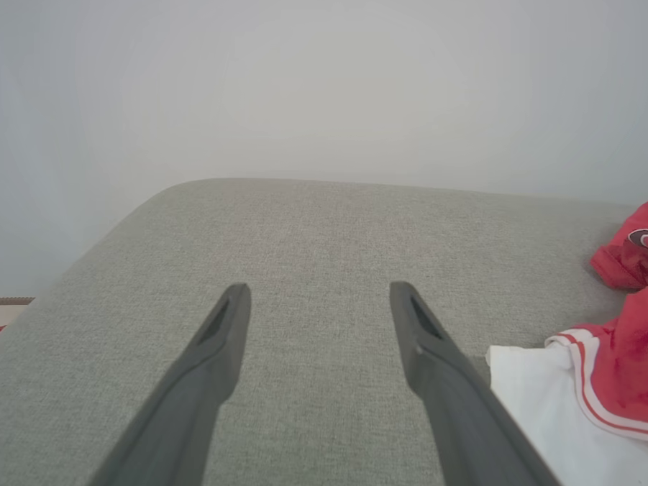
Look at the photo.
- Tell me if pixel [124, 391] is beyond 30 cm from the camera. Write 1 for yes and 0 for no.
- 0
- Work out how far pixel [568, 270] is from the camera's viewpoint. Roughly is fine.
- Approximately 27 cm.
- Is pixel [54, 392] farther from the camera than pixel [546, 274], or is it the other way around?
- The farther one is pixel [546, 274].
